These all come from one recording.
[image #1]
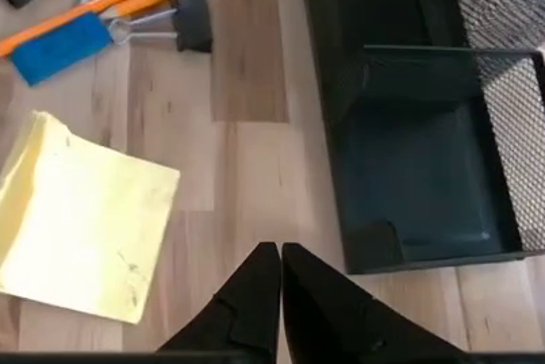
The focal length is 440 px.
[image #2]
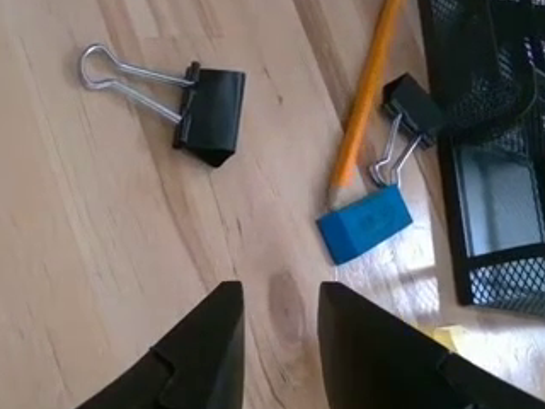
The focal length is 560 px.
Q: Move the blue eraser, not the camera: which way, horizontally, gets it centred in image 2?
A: left
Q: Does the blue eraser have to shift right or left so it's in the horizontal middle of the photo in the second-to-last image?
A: right
